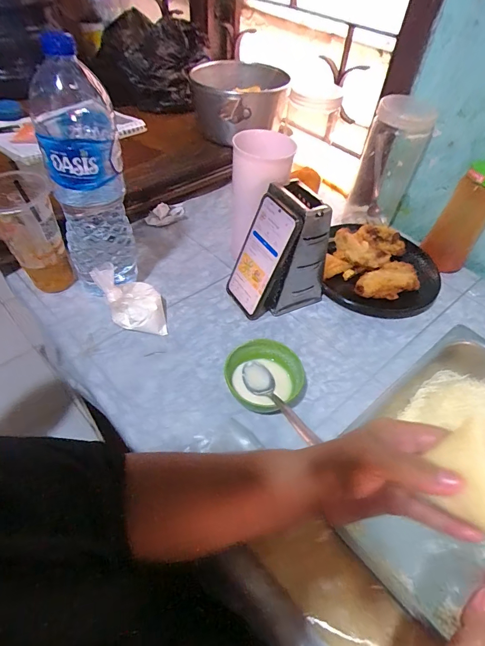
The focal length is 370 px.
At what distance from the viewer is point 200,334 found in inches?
21.04

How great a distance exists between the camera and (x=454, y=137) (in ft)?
1.98

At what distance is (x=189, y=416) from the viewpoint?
0.45m

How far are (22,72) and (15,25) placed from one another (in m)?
0.12

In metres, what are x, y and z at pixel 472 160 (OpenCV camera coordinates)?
(0.369, -0.261, 0.600)

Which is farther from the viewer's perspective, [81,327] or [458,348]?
[81,327]

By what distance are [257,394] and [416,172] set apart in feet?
1.65

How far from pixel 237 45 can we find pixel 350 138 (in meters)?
0.33

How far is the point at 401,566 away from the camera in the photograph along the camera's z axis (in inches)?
14.24

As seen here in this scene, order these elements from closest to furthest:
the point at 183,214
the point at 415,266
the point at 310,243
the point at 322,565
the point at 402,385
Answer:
the point at 322,565 → the point at 402,385 → the point at 310,243 → the point at 415,266 → the point at 183,214

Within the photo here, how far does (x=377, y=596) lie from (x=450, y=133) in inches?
25.57

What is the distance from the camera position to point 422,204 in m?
0.70

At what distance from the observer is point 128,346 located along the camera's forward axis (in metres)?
0.51

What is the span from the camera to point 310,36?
799 millimetres

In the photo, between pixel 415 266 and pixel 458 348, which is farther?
pixel 415 266

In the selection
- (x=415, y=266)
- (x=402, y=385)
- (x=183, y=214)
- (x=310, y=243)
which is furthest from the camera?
(x=183, y=214)

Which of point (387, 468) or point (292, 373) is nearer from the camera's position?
point (387, 468)

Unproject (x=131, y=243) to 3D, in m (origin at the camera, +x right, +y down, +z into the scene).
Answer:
(-0.160, -0.114, 0.537)

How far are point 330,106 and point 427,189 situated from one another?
22.8 centimetres

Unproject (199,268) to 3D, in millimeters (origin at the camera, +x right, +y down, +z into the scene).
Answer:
(-72, -90, 625)

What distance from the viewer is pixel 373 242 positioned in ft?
2.13

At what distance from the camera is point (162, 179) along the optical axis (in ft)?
2.27

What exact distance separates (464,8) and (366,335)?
0.47 metres
